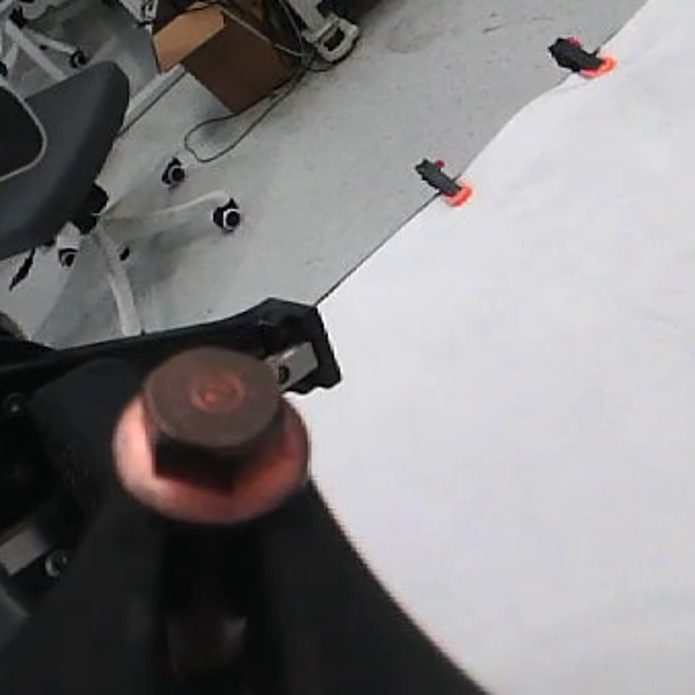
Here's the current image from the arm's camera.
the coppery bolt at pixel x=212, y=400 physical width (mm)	13
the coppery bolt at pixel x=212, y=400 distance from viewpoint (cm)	10.3
